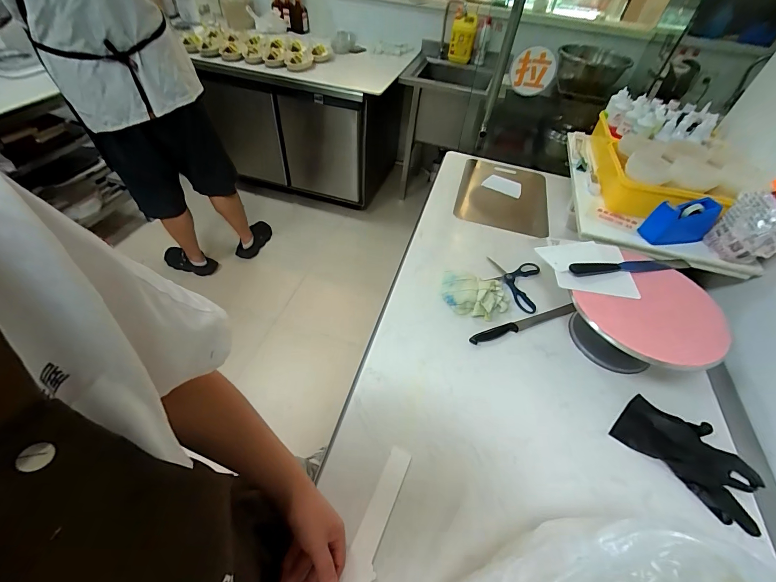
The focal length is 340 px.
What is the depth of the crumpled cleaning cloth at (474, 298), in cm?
84.0
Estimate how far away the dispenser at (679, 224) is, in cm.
79.7
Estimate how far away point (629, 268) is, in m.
0.747
